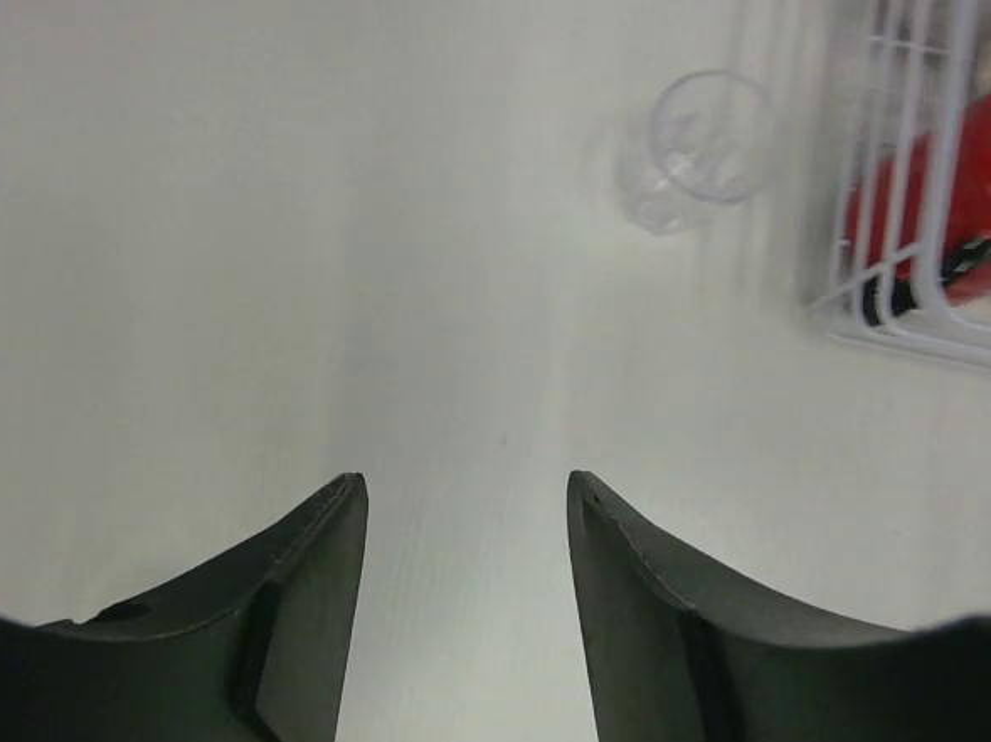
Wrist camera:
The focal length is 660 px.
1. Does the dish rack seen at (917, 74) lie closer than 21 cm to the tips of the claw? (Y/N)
N
